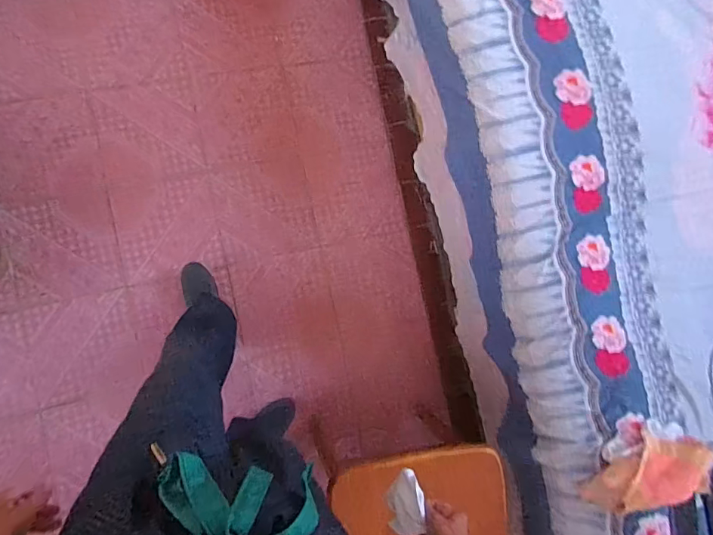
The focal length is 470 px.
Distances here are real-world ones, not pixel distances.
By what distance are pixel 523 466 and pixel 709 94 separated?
1.082 metres

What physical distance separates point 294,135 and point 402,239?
19.49 inches

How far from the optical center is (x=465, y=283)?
4.660ft

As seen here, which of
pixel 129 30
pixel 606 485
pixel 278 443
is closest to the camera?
pixel 606 485

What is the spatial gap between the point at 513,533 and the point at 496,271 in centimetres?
68.5

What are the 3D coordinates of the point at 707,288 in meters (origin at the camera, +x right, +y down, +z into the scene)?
(0.877, 0.051, 1.239)

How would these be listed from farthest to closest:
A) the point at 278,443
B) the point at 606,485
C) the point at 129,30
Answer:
the point at 129,30, the point at 278,443, the point at 606,485

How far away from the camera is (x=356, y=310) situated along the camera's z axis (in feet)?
5.076

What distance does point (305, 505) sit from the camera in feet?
1.709

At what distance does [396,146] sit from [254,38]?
588mm

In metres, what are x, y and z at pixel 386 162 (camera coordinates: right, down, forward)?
(0.098, -0.356, 1.604)

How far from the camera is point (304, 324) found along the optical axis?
1497mm

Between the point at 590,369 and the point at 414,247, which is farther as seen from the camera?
the point at 414,247

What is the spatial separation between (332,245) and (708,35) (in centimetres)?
115.4

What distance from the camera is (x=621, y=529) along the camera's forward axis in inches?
42.83

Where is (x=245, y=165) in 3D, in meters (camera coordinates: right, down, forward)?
(-0.357, -0.324, 1.481)

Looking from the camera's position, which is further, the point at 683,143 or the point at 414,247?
the point at 414,247

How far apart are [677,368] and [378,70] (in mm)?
1230

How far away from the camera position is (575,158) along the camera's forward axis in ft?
3.885

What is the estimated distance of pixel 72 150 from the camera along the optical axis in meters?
1.351

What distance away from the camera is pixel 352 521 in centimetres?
108.9

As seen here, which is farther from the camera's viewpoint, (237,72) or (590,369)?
(237,72)

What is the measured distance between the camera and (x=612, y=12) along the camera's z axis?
1.242 metres
